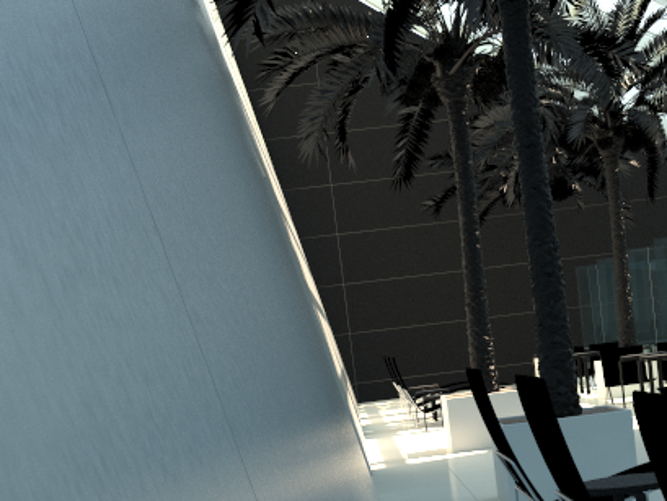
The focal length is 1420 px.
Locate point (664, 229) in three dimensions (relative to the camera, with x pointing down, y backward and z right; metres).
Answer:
(-0.54, -35.98, 8.34)

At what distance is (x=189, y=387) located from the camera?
5.22 feet

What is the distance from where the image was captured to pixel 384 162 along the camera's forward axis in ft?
119

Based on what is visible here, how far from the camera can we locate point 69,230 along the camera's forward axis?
1.18 metres

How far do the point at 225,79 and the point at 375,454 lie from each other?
7363 mm

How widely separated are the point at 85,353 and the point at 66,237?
14 cm

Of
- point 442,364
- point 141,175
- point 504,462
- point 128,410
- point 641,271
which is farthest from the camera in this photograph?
point 442,364

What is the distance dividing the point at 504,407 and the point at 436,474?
2.65 meters

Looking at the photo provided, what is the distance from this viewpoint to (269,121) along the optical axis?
119ft

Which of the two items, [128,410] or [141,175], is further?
[141,175]

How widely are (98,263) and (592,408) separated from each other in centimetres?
1065

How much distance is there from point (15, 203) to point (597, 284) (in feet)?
108

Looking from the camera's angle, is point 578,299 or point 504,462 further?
point 578,299

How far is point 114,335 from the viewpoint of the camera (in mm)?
1206

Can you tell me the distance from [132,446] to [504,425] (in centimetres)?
972

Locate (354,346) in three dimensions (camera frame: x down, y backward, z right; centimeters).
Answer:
(241, -3582, 53)

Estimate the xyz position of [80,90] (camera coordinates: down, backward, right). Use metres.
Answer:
(-0.17, -1.62, -0.27)

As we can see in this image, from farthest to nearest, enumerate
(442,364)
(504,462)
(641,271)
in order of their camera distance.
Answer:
(442,364) > (641,271) > (504,462)

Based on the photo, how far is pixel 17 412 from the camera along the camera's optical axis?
773 millimetres

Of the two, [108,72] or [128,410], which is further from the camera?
[108,72]

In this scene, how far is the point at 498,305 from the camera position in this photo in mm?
35861

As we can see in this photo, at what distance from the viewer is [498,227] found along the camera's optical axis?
3601 cm

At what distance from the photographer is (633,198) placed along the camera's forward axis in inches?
1419
